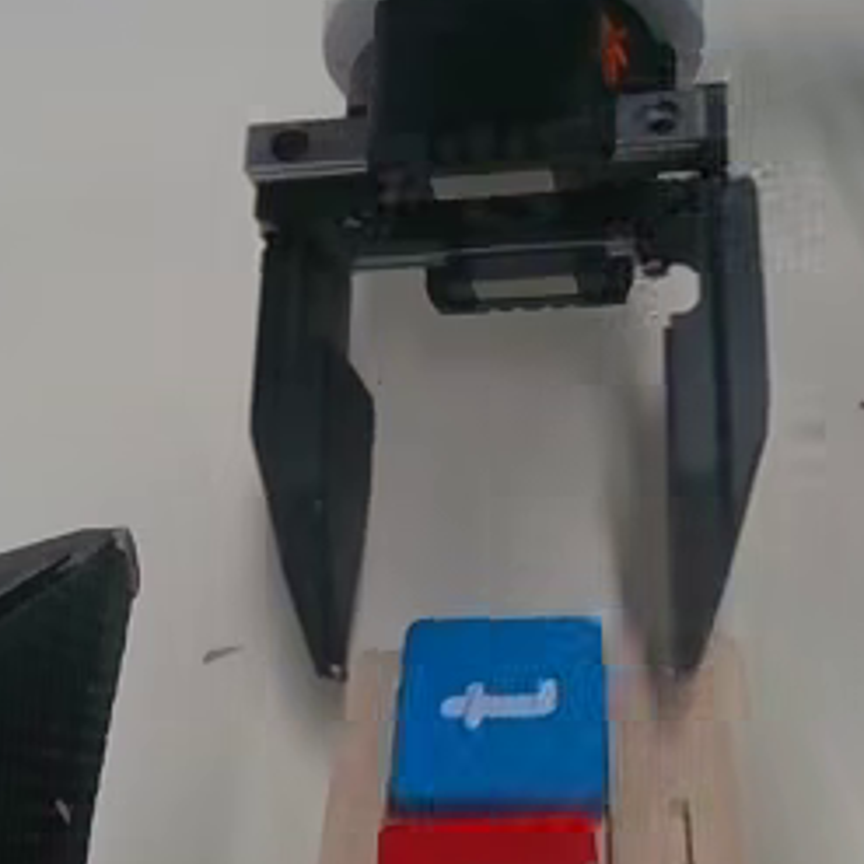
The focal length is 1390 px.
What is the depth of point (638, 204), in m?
0.217
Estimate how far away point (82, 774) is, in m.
0.091
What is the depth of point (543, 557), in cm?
24.8
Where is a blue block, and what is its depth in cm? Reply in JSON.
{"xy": [501, 701], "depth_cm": 20.1}
